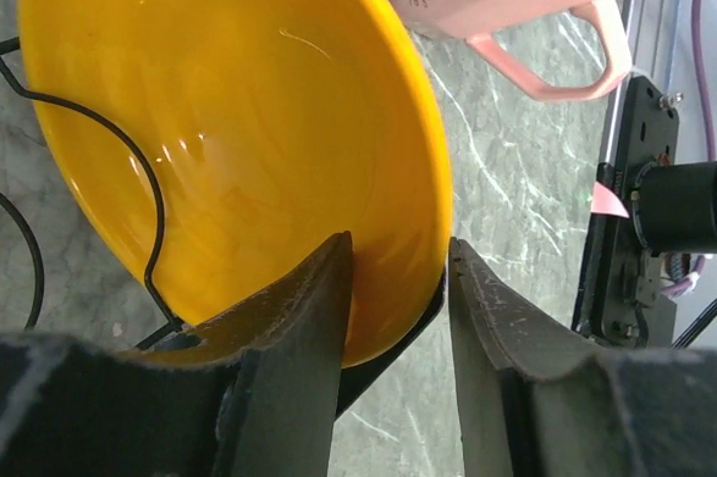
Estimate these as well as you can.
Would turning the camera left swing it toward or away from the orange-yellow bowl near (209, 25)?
toward
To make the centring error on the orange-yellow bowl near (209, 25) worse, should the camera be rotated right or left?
right
